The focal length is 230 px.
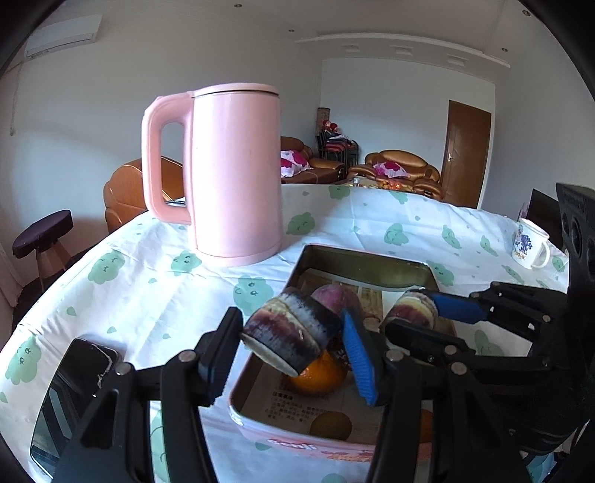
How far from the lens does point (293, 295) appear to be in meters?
0.109

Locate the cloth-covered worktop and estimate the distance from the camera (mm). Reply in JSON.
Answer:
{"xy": [148, 282], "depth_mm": 248}

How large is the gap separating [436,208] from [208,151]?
45.6 centimetres

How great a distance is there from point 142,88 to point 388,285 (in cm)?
256.3

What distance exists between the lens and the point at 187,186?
0.255 m

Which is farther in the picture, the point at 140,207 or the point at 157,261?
the point at 140,207

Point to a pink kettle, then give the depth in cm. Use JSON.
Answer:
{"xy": [227, 171], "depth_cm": 24.1}

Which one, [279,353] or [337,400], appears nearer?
[279,353]

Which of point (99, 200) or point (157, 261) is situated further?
point (99, 200)

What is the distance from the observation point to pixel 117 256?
9.86 inches

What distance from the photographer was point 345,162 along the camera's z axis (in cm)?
378.2

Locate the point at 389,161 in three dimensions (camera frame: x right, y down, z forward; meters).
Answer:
(1.622, -1.519, 3.268)

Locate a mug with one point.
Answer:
[530,243]

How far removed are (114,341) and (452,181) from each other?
183.19 inches

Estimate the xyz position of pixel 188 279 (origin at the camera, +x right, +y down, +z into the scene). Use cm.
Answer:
(-12.6, 3.1, 25.8)

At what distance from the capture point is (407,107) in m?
3.131

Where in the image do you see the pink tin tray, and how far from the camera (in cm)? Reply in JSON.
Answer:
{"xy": [366, 260], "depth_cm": 24.9}

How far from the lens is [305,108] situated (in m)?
3.621

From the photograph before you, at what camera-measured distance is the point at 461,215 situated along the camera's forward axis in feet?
1.373

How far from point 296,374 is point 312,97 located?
4.788 m

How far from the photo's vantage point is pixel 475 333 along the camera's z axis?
18.4 centimetres
